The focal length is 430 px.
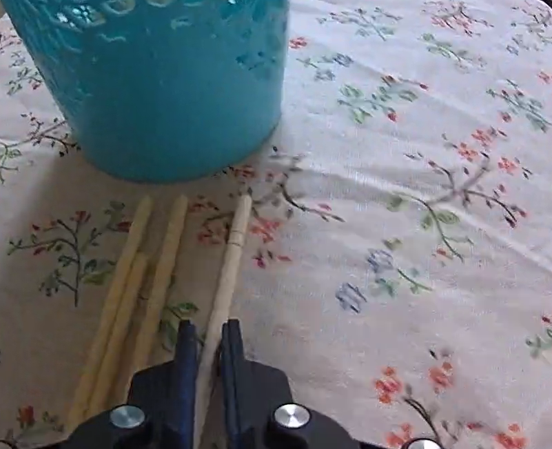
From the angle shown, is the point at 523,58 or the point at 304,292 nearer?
the point at 304,292

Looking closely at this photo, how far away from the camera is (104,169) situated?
17.1cm

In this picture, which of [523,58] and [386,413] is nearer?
[386,413]

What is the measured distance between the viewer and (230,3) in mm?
116

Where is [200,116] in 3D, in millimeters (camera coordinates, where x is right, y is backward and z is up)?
(-26, -146, 39)

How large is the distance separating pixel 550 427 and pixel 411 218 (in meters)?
0.093

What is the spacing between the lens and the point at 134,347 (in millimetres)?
128

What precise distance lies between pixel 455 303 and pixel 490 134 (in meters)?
0.097

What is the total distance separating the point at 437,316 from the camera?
133 mm

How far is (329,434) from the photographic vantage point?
7.6 cm

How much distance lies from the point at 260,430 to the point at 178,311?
0.212 ft

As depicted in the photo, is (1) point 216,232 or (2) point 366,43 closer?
(1) point 216,232

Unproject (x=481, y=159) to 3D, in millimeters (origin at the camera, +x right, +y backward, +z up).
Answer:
(95, -176, 29)

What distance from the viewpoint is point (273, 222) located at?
157mm

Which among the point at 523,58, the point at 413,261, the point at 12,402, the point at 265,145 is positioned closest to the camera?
the point at 12,402

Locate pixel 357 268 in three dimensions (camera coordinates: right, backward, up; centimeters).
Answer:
(2.8, -14.5, -1.5)

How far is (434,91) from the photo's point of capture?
0.206m

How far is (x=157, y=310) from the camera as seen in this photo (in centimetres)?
13.4

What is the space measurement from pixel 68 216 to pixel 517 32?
1.027 ft

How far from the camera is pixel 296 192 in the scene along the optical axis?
16.5 cm

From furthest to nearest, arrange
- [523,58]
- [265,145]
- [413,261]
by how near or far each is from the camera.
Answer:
1. [523,58]
2. [265,145]
3. [413,261]

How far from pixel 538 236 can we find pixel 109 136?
6.88 inches

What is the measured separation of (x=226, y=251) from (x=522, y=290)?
0.365 ft
